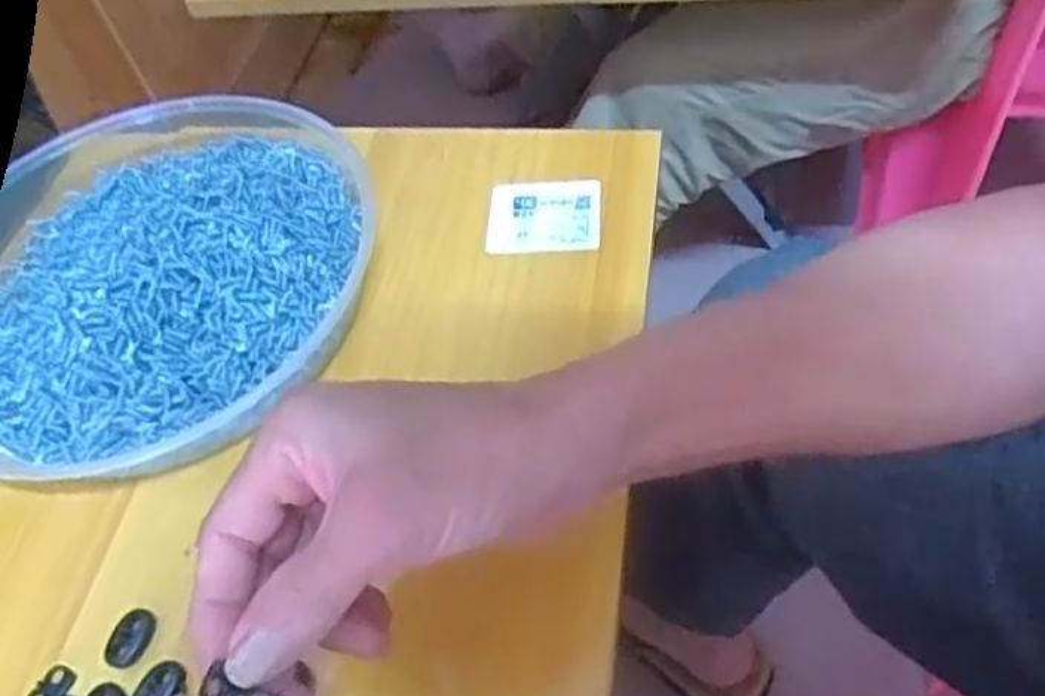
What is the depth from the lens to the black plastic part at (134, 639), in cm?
34.9
